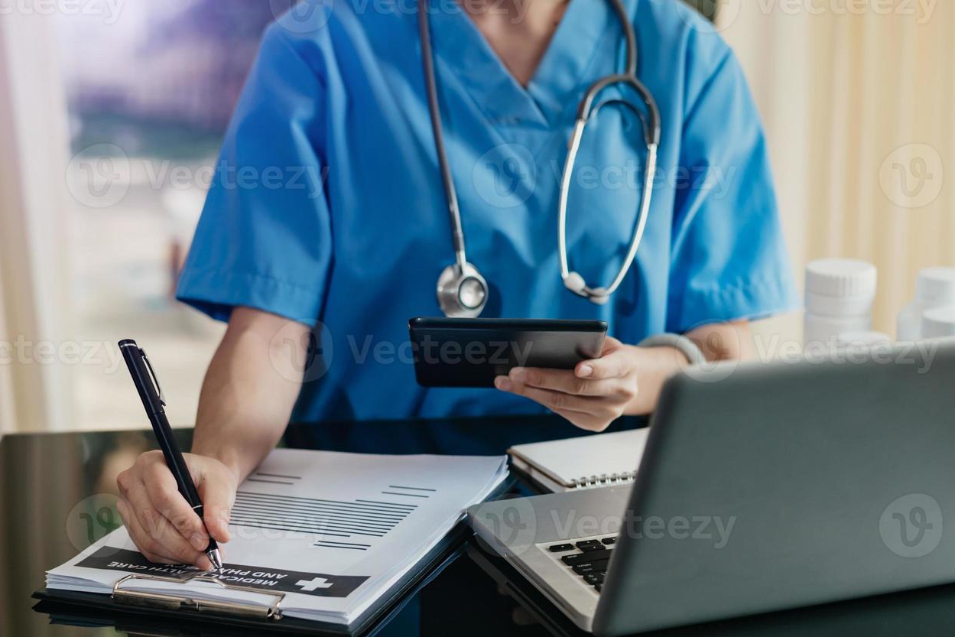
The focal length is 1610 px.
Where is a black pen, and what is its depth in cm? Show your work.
Position in the image: (163, 431)
Opposite edges: (127, 339), (217, 568)
Size in the image = √((217 - 127)² + (568 - 339)²) = 246 px
Real size ≈ 13.4 cm
Distance from the camera = focal length × real size / size in the image = 1610 × 13.4 / 246 = 87.7 cm
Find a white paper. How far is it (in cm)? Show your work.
Position in the image: (313, 530)
Opposite edges: (50, 587), (505, 476)
Size in the image = √((505 - 50)² + (587 - 476)²) = 468 px
Real size ≈ 26.7 cm
Distance from the camera = focal length × real size / size in the image = 1610 × 26.7 / 468 = 91.9 cm
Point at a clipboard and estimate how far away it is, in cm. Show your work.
Position in the image: (241, 615)
Opposite edges: (38, 611), (453, 560)
Size in the image = √((453 - 38)² + (611 - 560)²) = 418 px
Real size ≈ 21.6 cm
Distance from the camera = focal length × real size / size in the image = 1610 × 21.6 / 418 = 83.2 cm
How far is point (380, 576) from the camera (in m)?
0.843
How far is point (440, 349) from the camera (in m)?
1.007
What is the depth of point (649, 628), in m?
0.797
